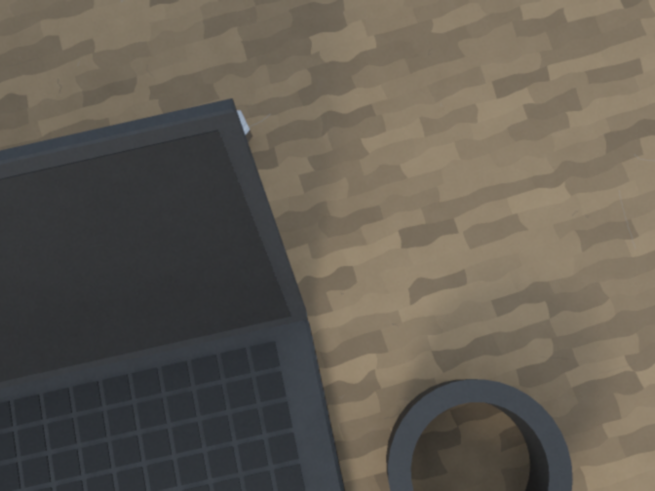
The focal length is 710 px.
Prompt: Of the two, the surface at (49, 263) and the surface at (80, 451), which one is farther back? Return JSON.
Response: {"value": "surface at (80, 451)"}

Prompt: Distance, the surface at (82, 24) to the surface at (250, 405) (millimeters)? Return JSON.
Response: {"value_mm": 294}

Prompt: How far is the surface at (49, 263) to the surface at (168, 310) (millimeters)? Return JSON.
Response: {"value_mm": 78}

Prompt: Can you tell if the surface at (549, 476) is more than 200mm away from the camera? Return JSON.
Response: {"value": true}

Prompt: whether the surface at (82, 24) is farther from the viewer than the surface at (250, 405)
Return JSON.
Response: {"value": true}

